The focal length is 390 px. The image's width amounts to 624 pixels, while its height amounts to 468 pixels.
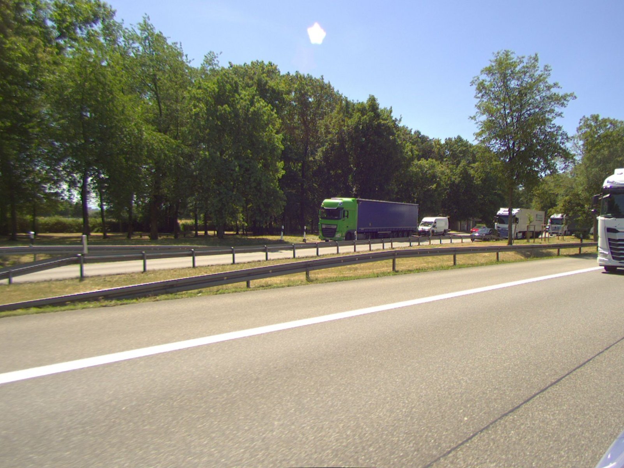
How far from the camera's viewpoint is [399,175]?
5283 centimetres

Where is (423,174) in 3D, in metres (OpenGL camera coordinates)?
(17.20, 8.89, -58.81)

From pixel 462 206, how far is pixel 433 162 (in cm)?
1330

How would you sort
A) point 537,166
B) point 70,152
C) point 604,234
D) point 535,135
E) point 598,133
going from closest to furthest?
point 604,234 → point 70,152 → point 535,135 → point 537,166 → point 598,133

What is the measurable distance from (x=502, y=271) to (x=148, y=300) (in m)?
11.3

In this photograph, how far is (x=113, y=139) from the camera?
27.3 meters

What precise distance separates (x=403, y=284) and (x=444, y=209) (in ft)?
219

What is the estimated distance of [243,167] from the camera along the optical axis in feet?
92.6

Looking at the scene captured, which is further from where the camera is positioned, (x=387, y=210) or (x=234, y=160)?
(x=387, y=210)

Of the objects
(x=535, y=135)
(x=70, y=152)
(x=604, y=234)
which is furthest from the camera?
(x=535, y=135)

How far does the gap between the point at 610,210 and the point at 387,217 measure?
2601cm

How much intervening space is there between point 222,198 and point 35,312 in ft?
66.3

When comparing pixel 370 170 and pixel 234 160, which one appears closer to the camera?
pixel 234 160

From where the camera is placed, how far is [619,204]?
47.9ft

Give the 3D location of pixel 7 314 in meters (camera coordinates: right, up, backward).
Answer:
(-5.18, -1.31, -6.90)

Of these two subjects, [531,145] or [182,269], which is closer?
[182,269]

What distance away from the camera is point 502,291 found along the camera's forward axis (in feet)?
29.5

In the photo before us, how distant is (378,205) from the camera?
37.9 metres

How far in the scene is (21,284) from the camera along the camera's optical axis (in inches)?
419

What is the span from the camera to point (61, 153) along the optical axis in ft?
76.0

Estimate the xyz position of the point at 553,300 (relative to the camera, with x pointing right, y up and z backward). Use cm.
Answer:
(498, -133, -775)

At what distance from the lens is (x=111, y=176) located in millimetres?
25962

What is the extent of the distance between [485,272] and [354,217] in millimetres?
21919
